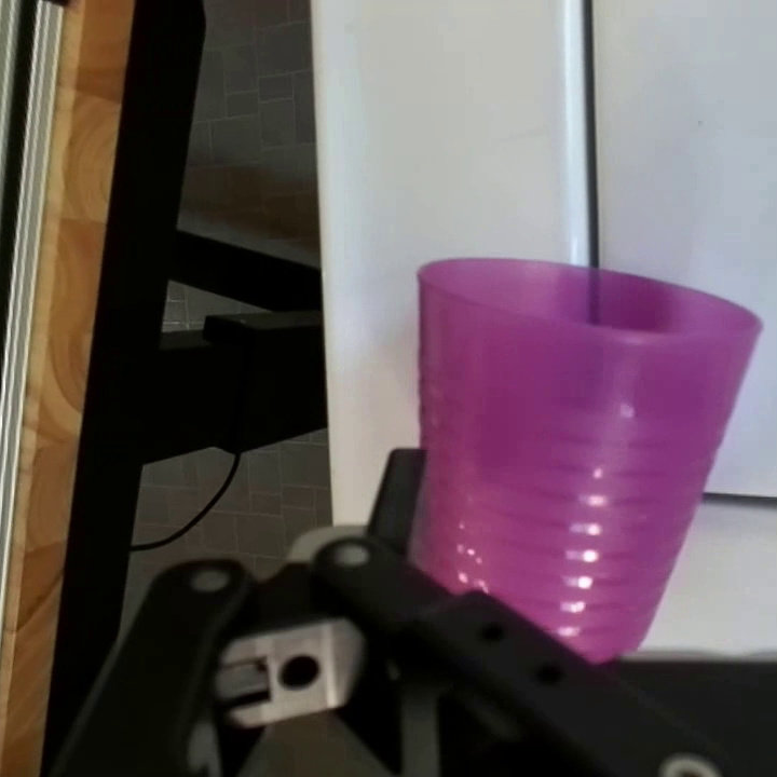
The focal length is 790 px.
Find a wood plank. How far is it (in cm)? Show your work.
Position in the image: (48, 370)
Edge pixels: (27, 384), (84, 390)
Size in pixels = √((84 − 27)² + (390 − 384)²) = 57 px
Physical size ≈ 3.1 cm
Distance from the camera = focal length × physical size ÷ size in pixels = 790 × 3.1 ÷ 57 = 43.0 cm
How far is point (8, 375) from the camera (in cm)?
40.3
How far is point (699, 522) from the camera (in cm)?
20.9
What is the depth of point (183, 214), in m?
1.339
